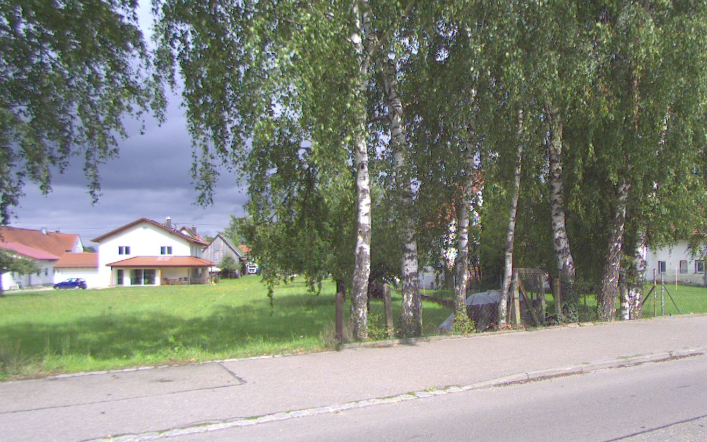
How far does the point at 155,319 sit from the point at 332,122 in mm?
17419

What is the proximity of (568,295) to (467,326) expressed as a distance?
279cm

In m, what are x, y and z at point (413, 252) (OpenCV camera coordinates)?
(1.14, 0.58, 9.89)

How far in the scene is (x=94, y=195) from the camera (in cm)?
978

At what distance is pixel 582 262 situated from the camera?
12.7m

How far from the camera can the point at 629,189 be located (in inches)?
392

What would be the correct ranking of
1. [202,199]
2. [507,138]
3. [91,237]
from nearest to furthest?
[507,138] < [202,199] < [91,237]

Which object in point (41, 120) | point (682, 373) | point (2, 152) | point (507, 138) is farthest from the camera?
point (507, 138)

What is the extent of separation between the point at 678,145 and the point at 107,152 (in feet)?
30.1

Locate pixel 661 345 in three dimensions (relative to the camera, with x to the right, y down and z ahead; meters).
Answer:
(4.86, 1.88, 7.88)

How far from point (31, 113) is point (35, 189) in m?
1.26

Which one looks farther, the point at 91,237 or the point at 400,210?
the point at 91,237

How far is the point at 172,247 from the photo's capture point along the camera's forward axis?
7330cm

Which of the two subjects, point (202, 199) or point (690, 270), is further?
point (690, 270)

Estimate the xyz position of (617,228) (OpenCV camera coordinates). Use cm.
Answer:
(585, 16, 1131)

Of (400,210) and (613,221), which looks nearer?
(400,210)

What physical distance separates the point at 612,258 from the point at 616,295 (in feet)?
4.10

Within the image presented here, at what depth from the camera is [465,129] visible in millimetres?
7927

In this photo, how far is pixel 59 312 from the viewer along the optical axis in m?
25.5

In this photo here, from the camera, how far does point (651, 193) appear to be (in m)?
10.4

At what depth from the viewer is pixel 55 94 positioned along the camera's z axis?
7.48 metres

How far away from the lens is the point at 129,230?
72663mm

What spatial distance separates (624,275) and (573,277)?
175cm
